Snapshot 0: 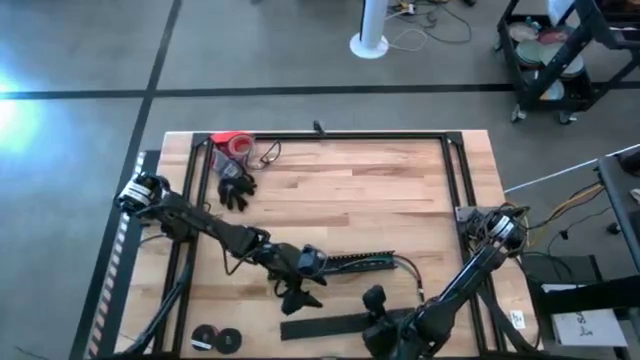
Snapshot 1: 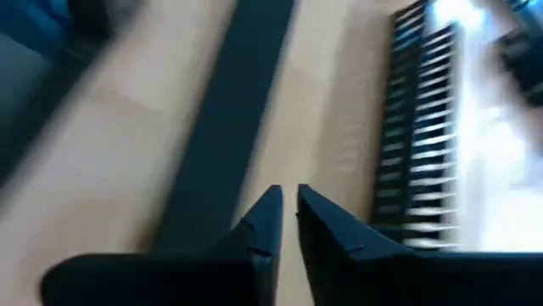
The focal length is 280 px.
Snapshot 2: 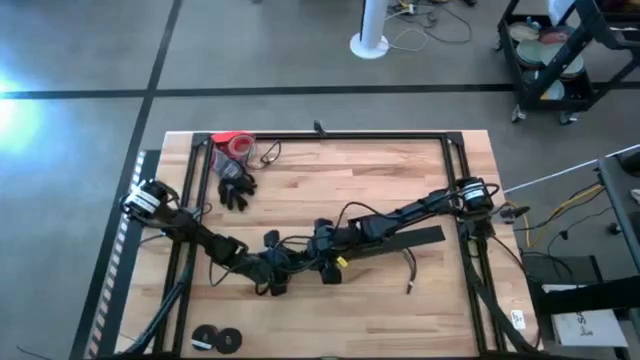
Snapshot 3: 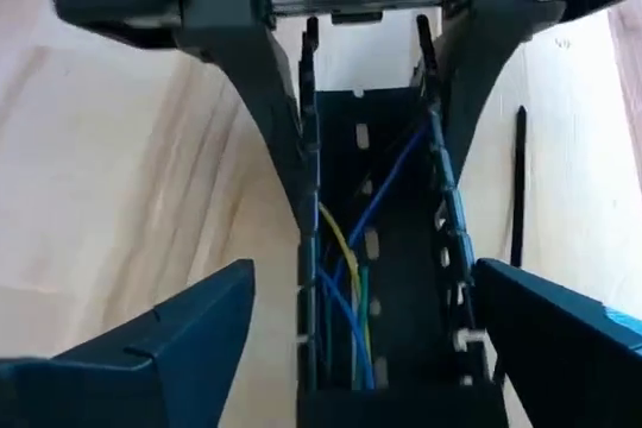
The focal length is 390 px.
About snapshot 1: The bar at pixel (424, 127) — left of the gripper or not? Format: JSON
{"value": false}
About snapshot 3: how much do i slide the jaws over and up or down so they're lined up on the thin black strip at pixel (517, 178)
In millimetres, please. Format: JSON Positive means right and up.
{"right_mm": 65, "up_mm": 12}
